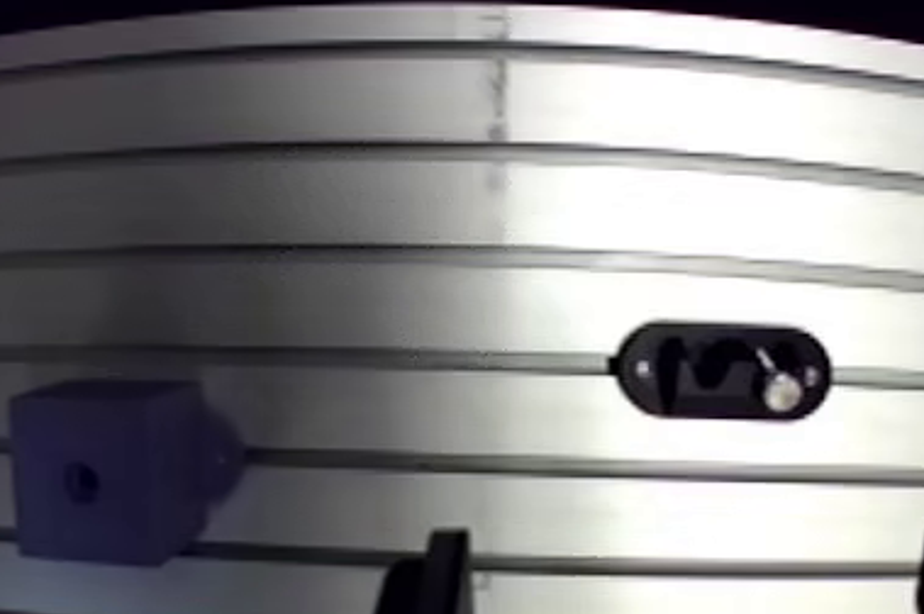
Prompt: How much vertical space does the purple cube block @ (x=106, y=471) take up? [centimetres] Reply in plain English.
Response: As it sits, the purple cube block @ (x=106, y=471) is 7cm tall.

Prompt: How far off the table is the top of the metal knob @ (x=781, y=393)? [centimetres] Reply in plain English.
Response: Measured up from the table, the highest point of the metal knob @ (x=781, y=393) is at 5cm.

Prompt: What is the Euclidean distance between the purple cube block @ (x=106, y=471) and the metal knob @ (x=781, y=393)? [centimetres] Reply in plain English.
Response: The straight-line distance between the purple cube block @ (x=106, y=471) and the metal knob @ (x=781, y=393) is 30cm.

